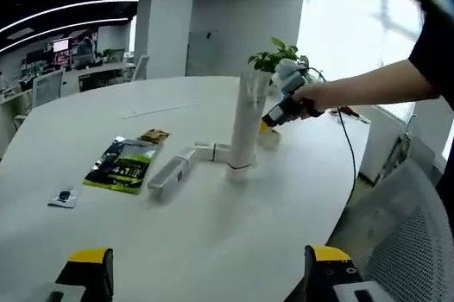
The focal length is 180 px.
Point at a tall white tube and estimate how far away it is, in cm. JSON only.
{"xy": [251, 101], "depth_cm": 23.5}
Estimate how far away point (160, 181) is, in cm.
26.1
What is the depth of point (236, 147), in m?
0.278
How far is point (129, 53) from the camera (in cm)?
423.1
